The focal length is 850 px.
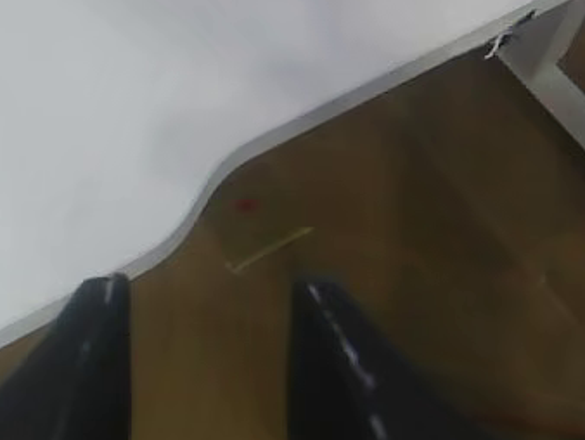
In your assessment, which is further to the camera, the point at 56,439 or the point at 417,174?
the point at 417,174

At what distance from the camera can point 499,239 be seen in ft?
3.851

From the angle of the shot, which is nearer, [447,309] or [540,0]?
[540,0]

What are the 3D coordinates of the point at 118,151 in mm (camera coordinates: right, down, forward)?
(-74, -29, 356)

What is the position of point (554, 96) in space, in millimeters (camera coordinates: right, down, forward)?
(373, -180, 1264)

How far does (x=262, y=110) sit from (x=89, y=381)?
0.946ft

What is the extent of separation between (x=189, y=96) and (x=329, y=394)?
0.289 meters

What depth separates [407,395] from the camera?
0.294ft

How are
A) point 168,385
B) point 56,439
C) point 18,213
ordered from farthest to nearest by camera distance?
point 168,385 > point 18,213 > point 56,439

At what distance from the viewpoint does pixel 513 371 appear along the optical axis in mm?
1097

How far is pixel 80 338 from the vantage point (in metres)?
0.097

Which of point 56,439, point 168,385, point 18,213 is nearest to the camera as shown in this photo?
point 56,439

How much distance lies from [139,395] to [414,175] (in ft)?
1.555

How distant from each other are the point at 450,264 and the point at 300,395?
3.480ft

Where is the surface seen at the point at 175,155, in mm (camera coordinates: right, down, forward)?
(-49, -27, 357)

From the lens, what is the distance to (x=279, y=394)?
1062 mm

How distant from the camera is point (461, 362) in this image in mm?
1095

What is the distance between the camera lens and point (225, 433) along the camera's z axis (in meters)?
1.039

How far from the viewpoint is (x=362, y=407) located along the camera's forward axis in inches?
3.42

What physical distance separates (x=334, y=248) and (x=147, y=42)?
2.572 feet

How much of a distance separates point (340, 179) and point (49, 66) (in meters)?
0.839

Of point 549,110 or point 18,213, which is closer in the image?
point 18,213

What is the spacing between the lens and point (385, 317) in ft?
3.646
